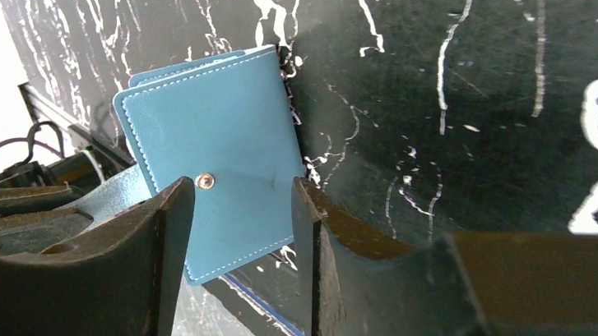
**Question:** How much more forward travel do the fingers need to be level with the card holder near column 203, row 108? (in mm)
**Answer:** 35 mm

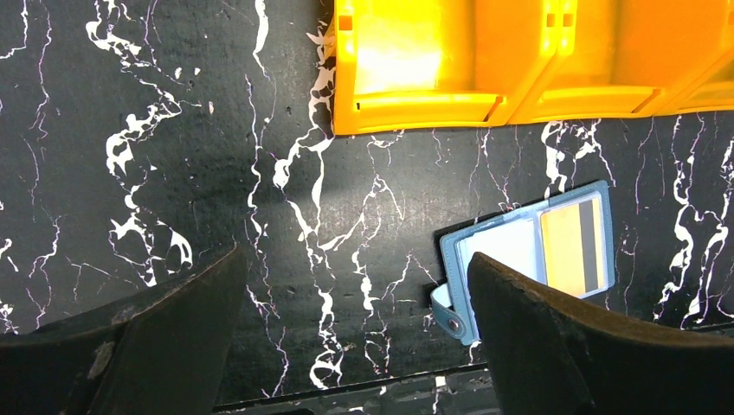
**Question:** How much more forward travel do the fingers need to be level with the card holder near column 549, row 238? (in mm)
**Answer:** 100 mm

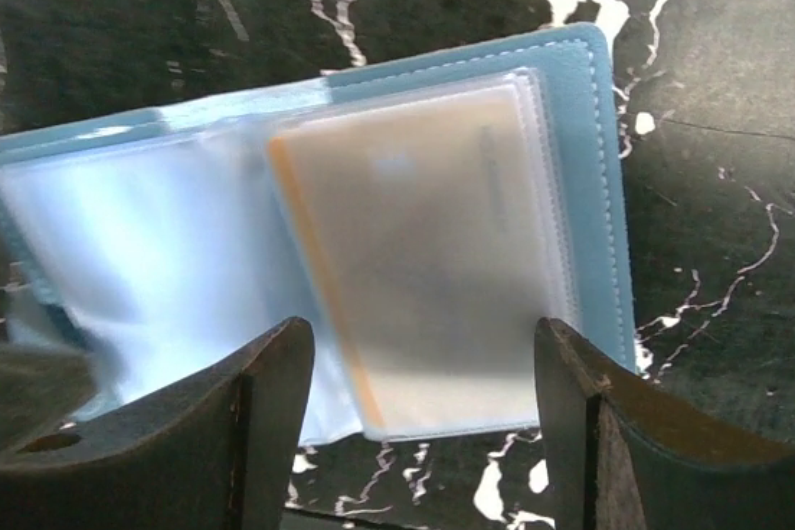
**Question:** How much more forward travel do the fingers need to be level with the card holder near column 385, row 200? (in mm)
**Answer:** 17 mm

